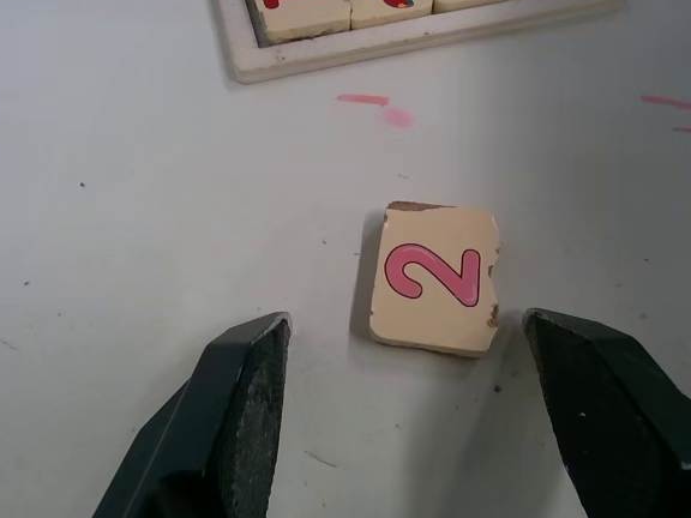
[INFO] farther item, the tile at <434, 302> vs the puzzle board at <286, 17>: the puzzle board
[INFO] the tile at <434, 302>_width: 2.6cm
